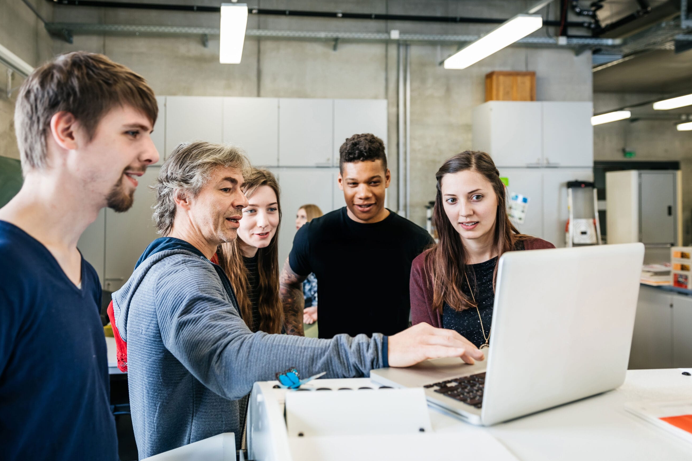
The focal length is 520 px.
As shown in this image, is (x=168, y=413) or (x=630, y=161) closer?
(x=168, y=413)

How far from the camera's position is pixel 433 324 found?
172 cm

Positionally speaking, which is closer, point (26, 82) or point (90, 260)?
point (26, 82)

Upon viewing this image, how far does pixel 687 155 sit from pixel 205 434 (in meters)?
10.9

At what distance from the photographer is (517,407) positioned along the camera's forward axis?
84 cm

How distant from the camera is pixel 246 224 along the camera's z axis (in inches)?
79.8

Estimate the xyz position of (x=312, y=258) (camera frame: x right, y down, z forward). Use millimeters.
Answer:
(-151, 128, 2318)

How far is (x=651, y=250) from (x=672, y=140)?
2.77m

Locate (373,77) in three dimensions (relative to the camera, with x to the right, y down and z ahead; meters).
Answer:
(0.29, -1.63, 5.52)

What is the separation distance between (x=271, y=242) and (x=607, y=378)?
1.39 meters

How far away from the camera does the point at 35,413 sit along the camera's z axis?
696mm

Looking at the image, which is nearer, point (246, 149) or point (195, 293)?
point (195, 293)

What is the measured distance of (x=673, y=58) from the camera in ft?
23.2

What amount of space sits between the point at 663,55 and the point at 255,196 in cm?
692

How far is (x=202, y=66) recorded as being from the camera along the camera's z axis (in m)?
5.27

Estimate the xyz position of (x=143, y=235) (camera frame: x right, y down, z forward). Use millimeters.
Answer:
(-1832, 44, 4610)

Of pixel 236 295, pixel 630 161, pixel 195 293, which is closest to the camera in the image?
pixel 195 293

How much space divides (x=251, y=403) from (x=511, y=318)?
0.47 metres

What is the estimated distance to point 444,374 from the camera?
102 centimetres

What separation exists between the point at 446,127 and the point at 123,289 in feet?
16.0

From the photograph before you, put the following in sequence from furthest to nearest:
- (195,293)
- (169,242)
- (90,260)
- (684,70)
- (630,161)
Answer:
(630,161), (684,70), (90,260), (169,242), (195,293)

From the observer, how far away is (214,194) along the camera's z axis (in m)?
1.30

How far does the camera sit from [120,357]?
1.37 meters
